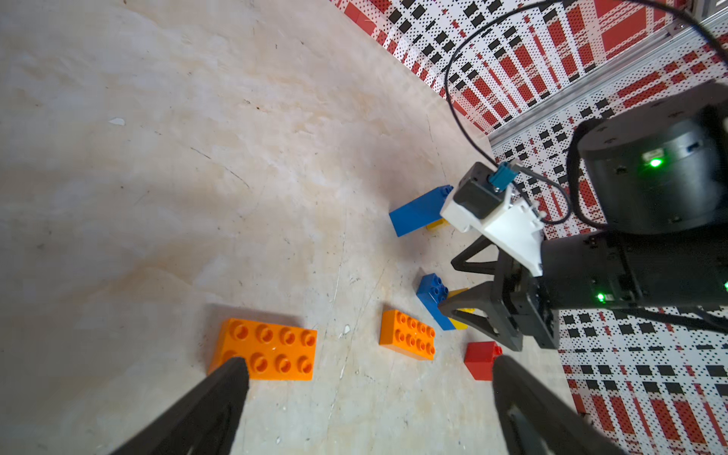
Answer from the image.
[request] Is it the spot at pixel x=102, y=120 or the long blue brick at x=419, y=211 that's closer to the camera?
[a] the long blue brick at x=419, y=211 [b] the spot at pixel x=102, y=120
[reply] b
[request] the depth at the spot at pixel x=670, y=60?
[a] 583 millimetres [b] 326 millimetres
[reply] a
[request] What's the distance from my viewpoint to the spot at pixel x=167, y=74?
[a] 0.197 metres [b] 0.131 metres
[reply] a
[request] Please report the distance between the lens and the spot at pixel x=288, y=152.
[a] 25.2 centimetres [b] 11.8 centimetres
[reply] a
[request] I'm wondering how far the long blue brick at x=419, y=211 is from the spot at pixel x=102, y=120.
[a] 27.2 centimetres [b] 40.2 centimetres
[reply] a
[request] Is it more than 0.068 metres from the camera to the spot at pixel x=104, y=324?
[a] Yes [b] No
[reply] a
